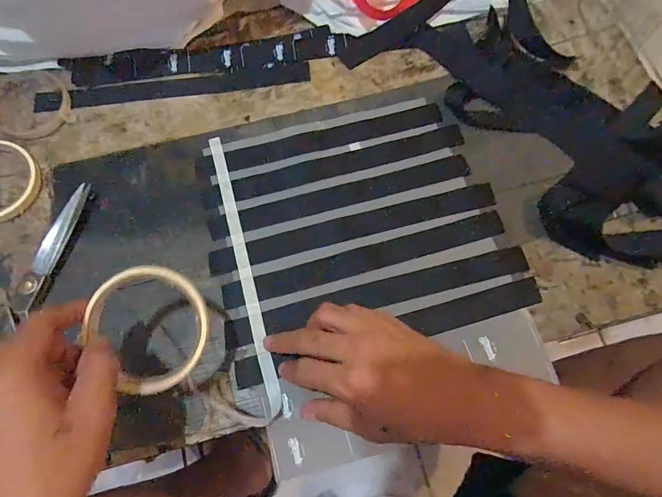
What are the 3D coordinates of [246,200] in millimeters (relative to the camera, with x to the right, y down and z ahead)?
(-91, -51, 394)

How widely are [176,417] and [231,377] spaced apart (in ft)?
0.182

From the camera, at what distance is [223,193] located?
388 millimetres

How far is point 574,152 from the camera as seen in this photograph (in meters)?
0.433

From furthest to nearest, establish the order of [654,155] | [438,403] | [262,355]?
[654,155] > [262,355] > [438,403]

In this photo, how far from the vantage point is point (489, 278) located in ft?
1.278

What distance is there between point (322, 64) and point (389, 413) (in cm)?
38.1

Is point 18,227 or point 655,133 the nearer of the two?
point 18,227

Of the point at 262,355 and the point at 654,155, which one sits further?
the point at 654,155

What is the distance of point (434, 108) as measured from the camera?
438mm

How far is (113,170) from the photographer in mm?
380

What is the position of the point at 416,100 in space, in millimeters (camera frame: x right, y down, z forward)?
(94, -169, 441)

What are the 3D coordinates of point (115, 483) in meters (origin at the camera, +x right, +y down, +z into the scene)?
(-0.350, 0.380, 0.576)

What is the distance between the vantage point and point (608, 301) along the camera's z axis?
0.379 meters

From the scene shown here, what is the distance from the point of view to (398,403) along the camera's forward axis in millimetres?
284

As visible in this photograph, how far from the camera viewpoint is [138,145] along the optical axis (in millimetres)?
395

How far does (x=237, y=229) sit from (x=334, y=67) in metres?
0.232

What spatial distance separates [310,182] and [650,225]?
0.341 metres

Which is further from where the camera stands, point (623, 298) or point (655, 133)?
point (655, 133)

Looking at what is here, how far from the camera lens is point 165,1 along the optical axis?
46.3 cm

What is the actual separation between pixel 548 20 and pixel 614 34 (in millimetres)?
71

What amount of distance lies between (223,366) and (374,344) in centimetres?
14.2

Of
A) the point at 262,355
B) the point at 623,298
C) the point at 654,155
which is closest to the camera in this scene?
the point at 262,355
